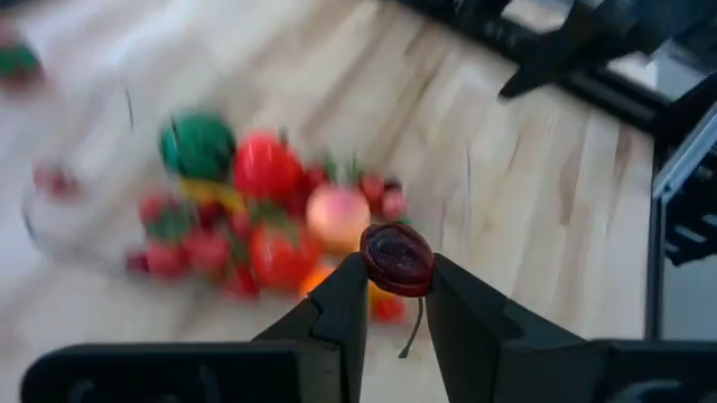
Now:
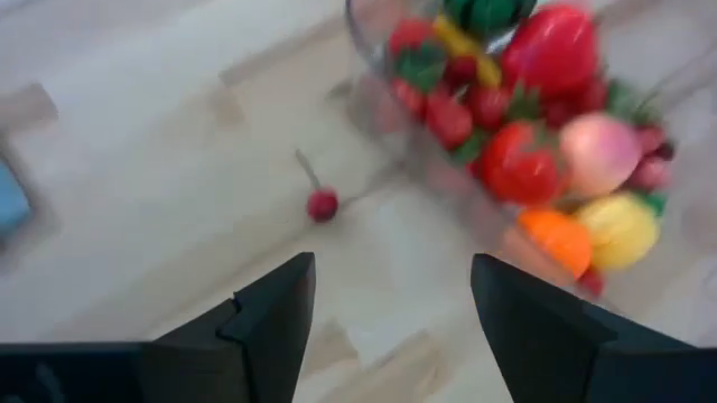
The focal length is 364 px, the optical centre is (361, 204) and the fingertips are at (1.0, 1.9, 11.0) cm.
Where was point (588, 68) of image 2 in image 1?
[292, 169]
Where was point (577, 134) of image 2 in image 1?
[313, 211]
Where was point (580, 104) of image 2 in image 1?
[309, 186]
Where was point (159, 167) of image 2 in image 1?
out of view
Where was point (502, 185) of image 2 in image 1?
[268, 276]
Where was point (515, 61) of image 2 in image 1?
[242, 185]
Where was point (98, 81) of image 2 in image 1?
out of view
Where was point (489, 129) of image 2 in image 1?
[244, 241]
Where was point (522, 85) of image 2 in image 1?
[255, 199]
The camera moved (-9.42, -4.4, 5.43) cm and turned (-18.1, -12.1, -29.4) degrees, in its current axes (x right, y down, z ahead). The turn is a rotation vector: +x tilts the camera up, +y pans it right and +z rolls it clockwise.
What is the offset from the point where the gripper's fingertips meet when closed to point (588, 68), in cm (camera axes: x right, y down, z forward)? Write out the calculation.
Match in image 1: (292, 169)
Lens distortion: small
Corrected for the turn = (292, 169) rotated by (18.1, 12.1, 29.4) degrees = (423, 38)
Shift in x = 423 − 588 = -165 px
Pixels from centre = 423 − 361 = 62 px
Depth = (focal length × move right − pixels from centre × move ahead) ÷ shift = (364 × (-9.42) − 62 × 5.43) ÷ (-165) = (-3428.88 − 336.66) ÷ (-165) = -3765.54 ÷ (-165) = 22.8 cm
Right of the camera ≈ 14.4 cm
Down from the camera ≈ -8.7 cm
From the fingertips = (right, down, depth) − fingertips = (14.4, -8.7, 22.8) − (1.0, 1.9, 11.0) = (13.4, -10.6, 11.8) cm
Between the fingers? no
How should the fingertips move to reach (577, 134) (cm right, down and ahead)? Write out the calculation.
Match in image 1: (313, 211)
Lens distortion: small
Corrected for the turn = (313, 211) rotated by (18.1, 12.1, 29.4) degrees = (420, 92)
Shift in x = 420 − 577 = -157 px
Pixels from centre = 420 − 361 = 59 px
Depth = (focal length × move right − pixels from centre × move ahead) ÷ shift = (364 × (-9.42) − 59 × 5.43) ÷ (-157) = (-3428.88 − 320.37) ÷ (-157) = -3749.25 ÷ (-157) = 23.9 cm
Right of the camera ≈ 14.3 cm
Down from the camera ≈ -4.7 cm
From the fingertips = (right, down, depth) − fingertips = (14.3, -4.7, 23.9) − (1.0, 1.9, 11.0) = (13.3, -6.6, 12.9) cm
Between the fingers? no
